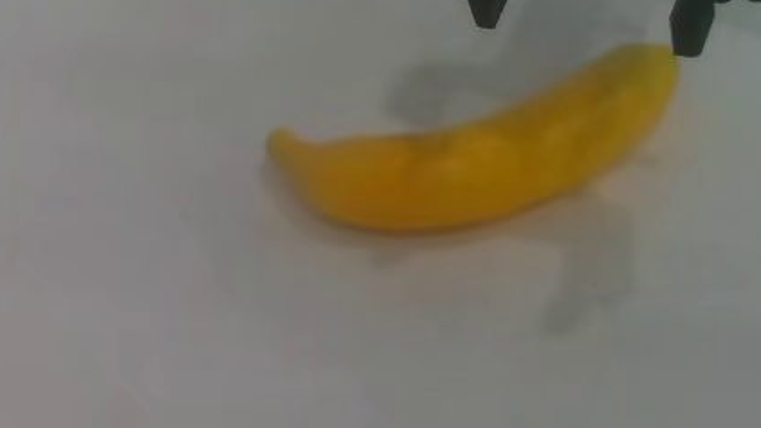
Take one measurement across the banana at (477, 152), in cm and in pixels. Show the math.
True size: about 15.6 cm
Edges: (304, 195), (665, 107)
Size in pixels = sqrt((665 - 304)^2 + (195 - 107)^2) = 372 px
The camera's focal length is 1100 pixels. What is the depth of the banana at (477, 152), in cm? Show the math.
Distance from the camera = focal length * true size / size in pixels = 1100 * 15.6 / 372 = 46.1 cm
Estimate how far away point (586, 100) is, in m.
0.447
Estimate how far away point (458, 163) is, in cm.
41.6
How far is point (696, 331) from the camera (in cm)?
37.3
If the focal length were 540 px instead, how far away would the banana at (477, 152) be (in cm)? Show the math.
Distance from the camera = focal length * true size / size in pixels = 540 * 15.6 / 372 = 22.6 cm
